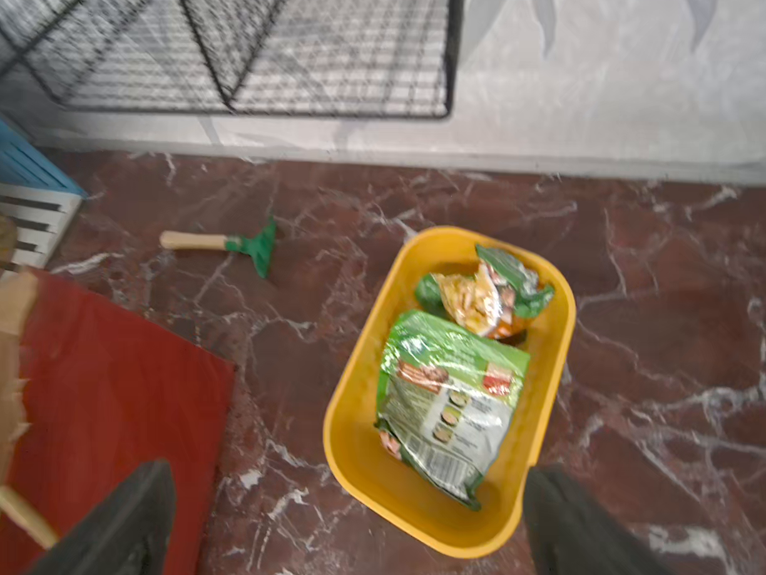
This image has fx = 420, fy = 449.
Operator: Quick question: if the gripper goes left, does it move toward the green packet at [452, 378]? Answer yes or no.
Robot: no
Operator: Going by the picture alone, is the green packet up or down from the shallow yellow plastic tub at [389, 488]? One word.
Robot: up
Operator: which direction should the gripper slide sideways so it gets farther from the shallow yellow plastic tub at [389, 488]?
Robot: left
